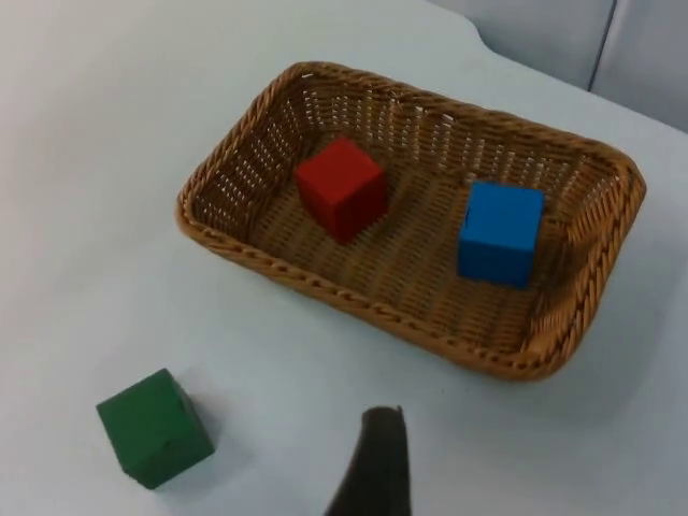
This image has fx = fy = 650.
> The basket — how long is it in inches?
around 11.6 inches
